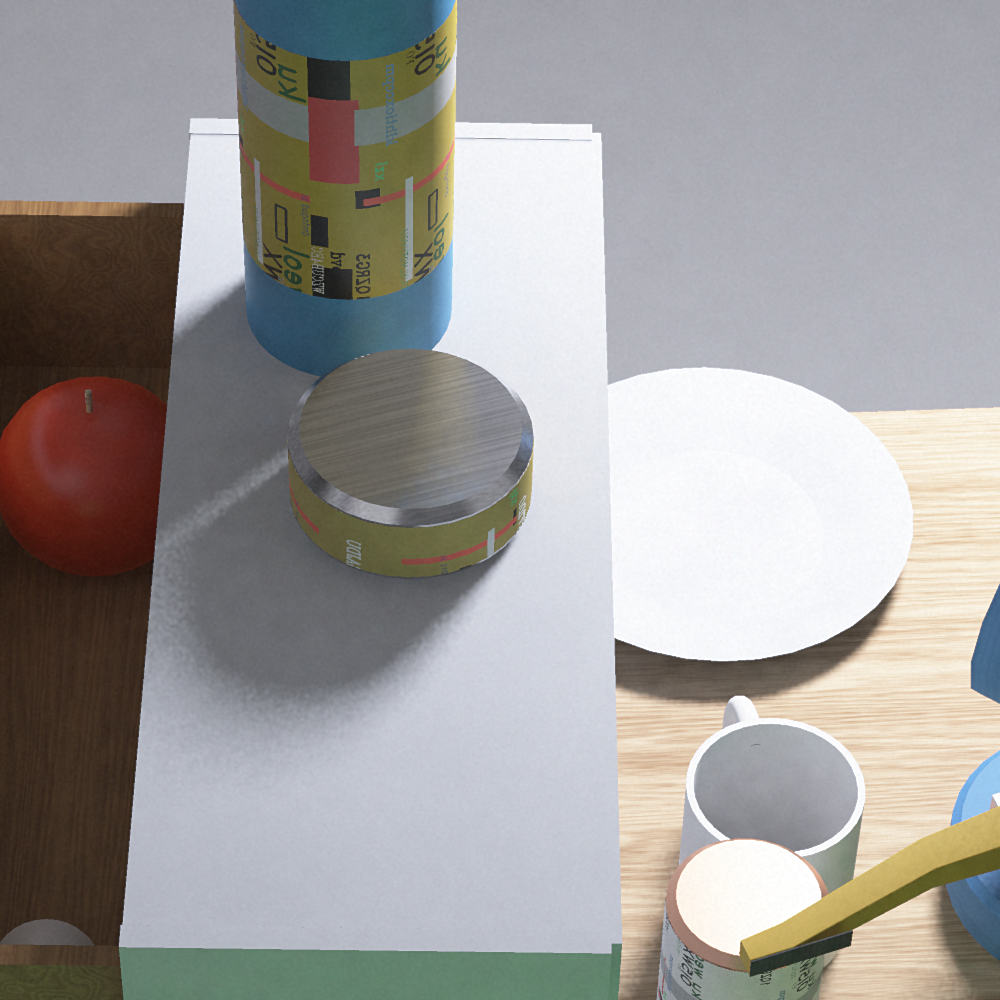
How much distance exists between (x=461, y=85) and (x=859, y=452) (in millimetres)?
1219

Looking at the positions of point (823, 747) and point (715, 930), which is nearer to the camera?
point (715, 930)

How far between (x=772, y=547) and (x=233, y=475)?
1.687 feet

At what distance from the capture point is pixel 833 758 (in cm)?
159.7

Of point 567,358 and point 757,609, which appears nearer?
point 567,358

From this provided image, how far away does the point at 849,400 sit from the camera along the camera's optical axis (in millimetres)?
2742

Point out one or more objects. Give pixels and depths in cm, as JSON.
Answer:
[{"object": "can", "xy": [410, 463], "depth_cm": 128.1}]

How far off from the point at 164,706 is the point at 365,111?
21.1 cm

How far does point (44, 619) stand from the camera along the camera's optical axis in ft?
4.678

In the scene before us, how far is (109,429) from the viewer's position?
4.587ft

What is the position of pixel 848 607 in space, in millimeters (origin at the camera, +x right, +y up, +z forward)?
(162, -50, 1743)

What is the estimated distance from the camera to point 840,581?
1.762m

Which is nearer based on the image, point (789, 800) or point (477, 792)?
point (477, 792)

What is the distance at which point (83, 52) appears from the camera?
117.79 inches

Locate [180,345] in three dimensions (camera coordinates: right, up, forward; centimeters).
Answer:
(-11.6, 5.6, 136.7)

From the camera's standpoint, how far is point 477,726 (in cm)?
124.7

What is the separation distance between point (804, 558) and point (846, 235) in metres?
1.113

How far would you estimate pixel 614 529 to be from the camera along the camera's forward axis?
5.876ft
